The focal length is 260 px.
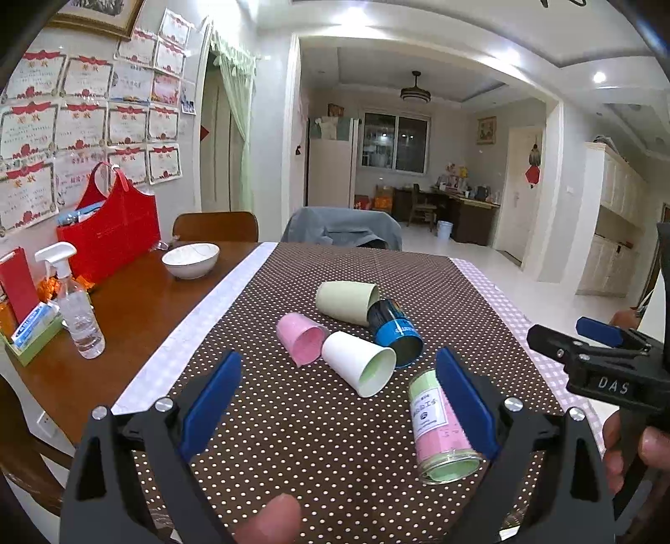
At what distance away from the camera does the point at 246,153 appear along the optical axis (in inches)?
81.21

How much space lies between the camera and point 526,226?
299.6cm

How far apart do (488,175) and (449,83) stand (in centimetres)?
172.3

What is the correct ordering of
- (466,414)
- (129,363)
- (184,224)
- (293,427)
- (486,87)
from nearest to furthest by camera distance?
(466,414)
(293,427)
(129,363)
(184,224)
(486,87)

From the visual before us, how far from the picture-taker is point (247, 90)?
5.740 feet

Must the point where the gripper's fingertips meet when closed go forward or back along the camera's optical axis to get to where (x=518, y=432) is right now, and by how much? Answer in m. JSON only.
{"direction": "back", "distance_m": 0.078}

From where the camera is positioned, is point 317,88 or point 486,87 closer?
point 486,87

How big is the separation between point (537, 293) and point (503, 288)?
498mm

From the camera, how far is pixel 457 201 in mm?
3738

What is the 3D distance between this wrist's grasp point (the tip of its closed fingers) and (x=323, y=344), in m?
0.241

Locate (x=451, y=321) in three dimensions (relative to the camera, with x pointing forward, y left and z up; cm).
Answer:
(49.7, -23.8, -8.6)

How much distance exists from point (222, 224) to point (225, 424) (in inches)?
36.45

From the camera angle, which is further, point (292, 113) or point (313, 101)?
point (313, 101)

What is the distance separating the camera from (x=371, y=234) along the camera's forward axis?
42.78 inches

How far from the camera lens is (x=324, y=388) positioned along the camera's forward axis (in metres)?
0.336

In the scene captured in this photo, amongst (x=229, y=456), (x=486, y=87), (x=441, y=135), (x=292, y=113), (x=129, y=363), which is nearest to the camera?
(x=229, y=456)

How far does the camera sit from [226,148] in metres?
2.026

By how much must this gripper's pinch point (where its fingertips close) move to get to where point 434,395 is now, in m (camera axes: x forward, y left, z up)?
(0.119, -0.108, -0.092)

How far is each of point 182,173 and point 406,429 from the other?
1574 millimetres

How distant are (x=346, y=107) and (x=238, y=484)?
525.8cm

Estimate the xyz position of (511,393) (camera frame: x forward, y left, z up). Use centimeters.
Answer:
(30.9, -27.6, -17.8)

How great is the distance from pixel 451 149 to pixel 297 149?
3.460 m

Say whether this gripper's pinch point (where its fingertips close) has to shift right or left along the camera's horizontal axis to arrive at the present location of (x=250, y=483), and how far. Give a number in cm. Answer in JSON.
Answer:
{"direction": "left", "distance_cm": 8.9}

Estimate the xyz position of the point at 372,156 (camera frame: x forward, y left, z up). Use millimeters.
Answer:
(4629, -689, 2435)

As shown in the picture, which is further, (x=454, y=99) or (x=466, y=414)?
(x=454, y=99)

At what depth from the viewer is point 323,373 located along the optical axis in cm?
36.0

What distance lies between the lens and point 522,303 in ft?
6.713
